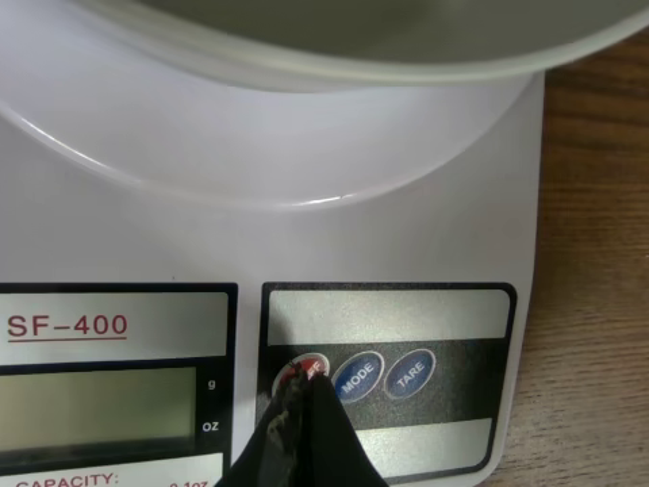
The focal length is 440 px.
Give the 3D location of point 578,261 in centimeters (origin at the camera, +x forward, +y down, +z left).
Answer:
(15.2, 0.6, -8.7)

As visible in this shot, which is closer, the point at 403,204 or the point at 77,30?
the point at 77,30

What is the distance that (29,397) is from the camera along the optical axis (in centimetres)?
9.1

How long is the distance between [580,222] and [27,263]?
162 millimetres

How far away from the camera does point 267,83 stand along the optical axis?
9.0cm

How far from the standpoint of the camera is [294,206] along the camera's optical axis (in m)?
0.100

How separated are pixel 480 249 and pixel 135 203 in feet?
0.278

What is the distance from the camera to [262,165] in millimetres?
96

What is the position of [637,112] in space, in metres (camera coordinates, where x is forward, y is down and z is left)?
(0.157, -0.046, -0.111)

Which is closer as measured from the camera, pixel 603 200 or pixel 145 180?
pixel 145 180

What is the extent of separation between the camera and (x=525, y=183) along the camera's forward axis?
4.66 inches

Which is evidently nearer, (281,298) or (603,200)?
(281,298)

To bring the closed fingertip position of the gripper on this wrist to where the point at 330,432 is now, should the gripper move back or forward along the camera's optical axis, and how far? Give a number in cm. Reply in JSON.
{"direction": "back", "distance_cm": 2.8}

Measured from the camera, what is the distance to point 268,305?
0.102 m

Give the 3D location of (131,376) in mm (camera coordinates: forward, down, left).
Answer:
(96, 30, 43)

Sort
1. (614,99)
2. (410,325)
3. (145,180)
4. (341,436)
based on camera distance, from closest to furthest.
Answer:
(341,436) < (145,180) < (410,325) < (614,99)

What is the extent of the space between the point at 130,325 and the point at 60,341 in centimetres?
1.4

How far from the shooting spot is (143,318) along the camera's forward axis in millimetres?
95

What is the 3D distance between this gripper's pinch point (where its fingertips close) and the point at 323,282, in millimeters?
27

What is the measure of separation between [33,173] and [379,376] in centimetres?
9.1

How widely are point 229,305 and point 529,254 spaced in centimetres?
8.1

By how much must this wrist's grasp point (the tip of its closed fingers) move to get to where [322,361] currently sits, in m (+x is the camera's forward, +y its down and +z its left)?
(0.013, -0.005, -0.003)

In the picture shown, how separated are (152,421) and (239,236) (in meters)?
0.047

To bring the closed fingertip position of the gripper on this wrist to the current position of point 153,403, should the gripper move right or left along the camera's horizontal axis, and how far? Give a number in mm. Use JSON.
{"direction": "left", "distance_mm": 36}

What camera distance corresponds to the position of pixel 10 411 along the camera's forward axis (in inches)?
3.55

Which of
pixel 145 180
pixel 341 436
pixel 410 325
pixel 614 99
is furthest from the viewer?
pixel 614 99

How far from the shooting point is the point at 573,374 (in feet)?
0.504
